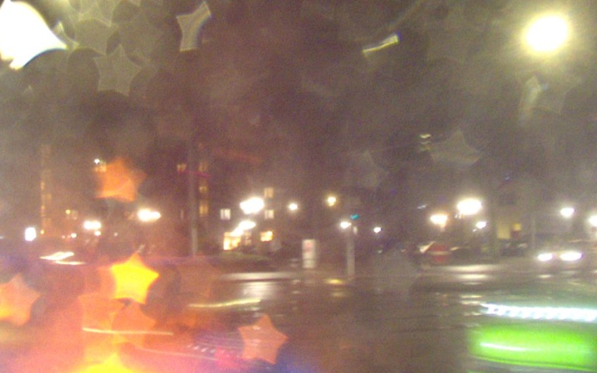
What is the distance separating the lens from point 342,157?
71.0 meters

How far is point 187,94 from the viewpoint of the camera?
1475 inches

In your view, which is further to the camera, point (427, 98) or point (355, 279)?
point (427, 98)

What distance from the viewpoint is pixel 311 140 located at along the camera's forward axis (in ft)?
234

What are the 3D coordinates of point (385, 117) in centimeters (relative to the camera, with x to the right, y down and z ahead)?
(722, -575, 6176)

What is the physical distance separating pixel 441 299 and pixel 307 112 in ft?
166

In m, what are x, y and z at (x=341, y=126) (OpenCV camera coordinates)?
(3.89, -5.44, 66.32)

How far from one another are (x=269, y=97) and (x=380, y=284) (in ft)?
186

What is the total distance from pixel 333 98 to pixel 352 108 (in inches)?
110

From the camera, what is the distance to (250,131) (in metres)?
67.4

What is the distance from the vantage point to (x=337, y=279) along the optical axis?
107 ft

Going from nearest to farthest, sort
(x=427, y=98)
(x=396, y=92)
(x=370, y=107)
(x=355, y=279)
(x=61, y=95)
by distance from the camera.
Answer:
1. (x=61, y=95)
2. (x=355, y=279)
3. (x=427, y=98)
4. (x=396, y=92)
5. (x=370, y=107)

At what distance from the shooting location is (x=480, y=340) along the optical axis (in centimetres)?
916

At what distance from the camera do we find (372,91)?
6575 centimetres

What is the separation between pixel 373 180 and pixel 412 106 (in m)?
11.2

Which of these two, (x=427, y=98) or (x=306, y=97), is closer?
(x=427, y=98)

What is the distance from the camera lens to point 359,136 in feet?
224

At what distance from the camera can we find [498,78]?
48537 millimetres

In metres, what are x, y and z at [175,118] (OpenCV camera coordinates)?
(-11.83, -6.50, 65.65)

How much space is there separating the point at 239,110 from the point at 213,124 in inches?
162

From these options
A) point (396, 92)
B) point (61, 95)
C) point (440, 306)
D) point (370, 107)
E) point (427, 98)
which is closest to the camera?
point (440, 306)

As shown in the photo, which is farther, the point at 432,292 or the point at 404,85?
the point at 404,85

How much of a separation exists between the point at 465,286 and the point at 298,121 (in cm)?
4860
